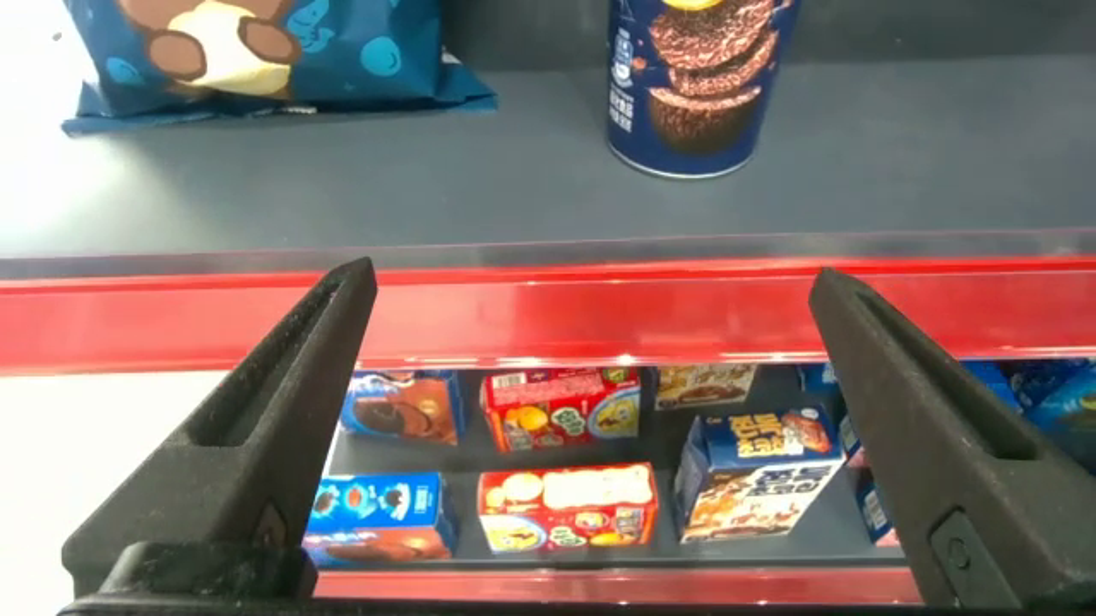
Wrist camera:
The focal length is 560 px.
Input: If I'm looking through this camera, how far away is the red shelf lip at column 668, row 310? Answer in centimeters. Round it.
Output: 21 cm.
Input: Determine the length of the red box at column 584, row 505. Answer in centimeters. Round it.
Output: 15 cm.
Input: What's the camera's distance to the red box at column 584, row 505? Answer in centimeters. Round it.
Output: 46 cm.
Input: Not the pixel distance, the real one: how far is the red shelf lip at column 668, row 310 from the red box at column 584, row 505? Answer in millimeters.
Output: 301 mm.
